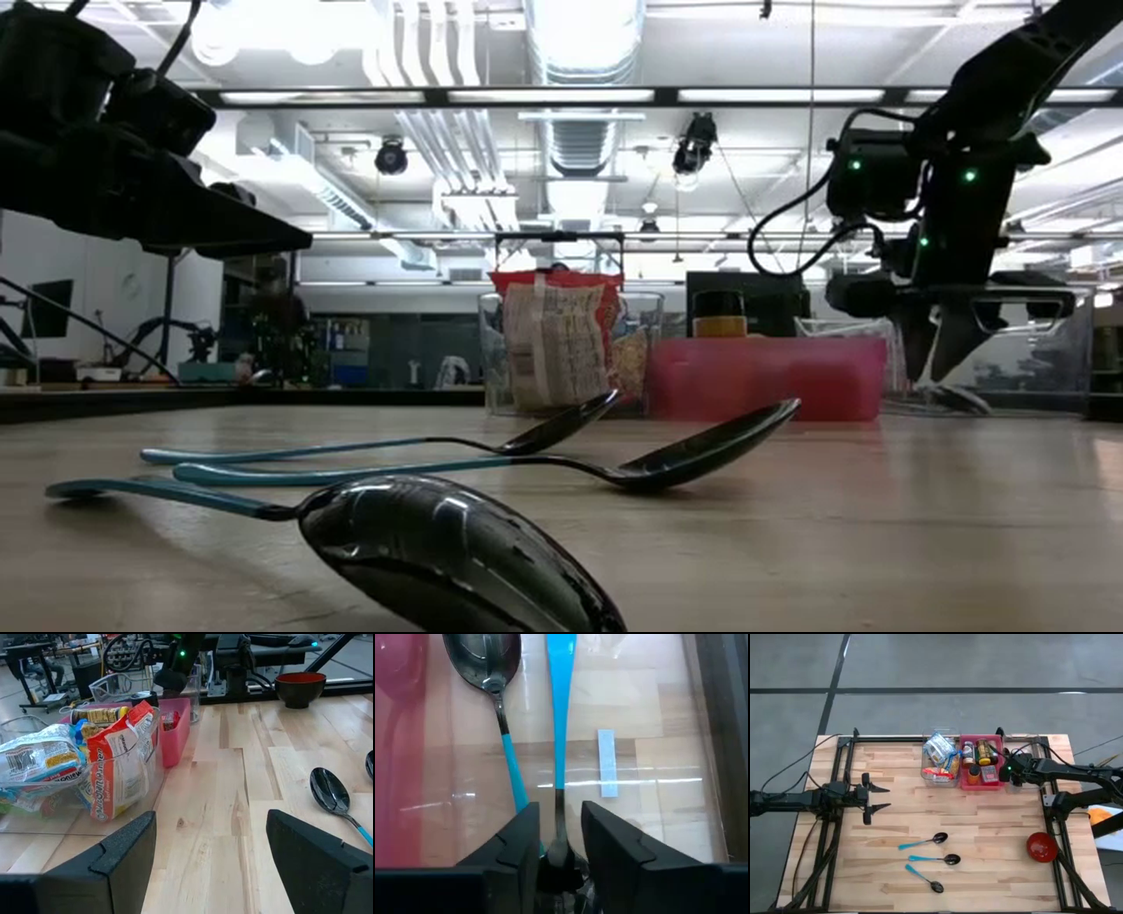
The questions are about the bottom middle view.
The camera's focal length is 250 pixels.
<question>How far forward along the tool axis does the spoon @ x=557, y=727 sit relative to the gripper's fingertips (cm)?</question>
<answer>About 5 cm</answer>
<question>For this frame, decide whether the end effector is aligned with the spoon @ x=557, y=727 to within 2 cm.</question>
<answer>No</answer>
